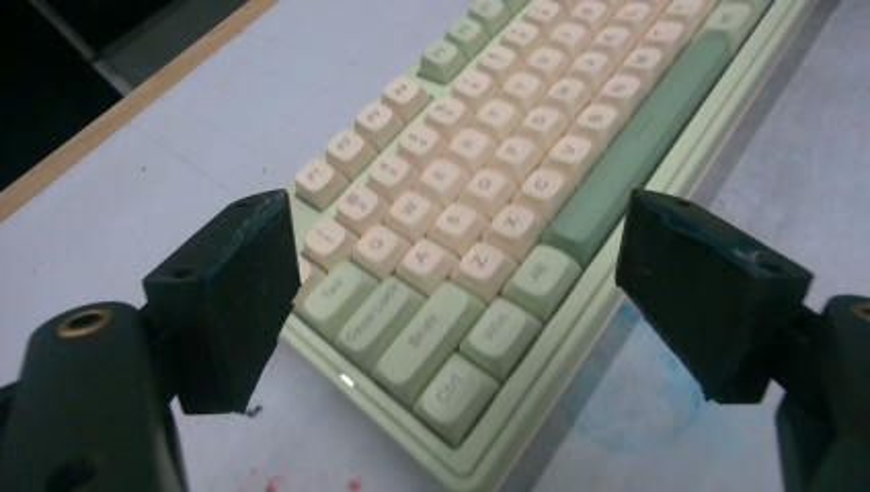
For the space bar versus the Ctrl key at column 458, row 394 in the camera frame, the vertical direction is up.
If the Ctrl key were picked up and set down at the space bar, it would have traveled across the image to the right.
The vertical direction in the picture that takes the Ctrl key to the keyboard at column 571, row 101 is up.
